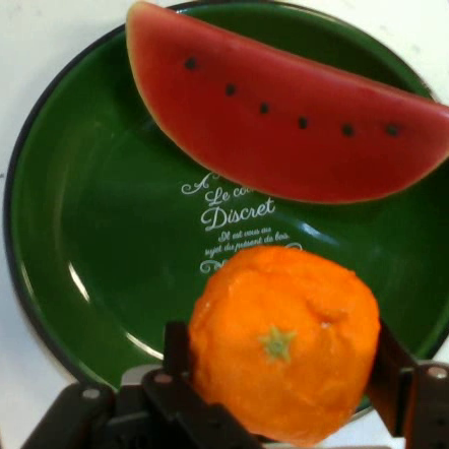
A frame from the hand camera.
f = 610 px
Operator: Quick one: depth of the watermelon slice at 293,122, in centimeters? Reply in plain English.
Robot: The estimated depth of the watermelon slice at 293,122 from the camera is 27.3cm.
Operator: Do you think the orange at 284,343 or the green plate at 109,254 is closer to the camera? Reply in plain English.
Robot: Of the orange at 284,343 and the green plate at 109,254, the one in front from the camera's view is the orange.
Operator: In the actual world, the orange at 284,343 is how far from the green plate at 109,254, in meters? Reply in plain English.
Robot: The Euclidean distance from the orange at 284,343 to the green plate at 109,254 measures 0.172m.
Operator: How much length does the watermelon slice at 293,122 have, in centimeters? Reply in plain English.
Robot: The maximum extent of the watermelon slice at 293,122 is roughly 13.7cm.
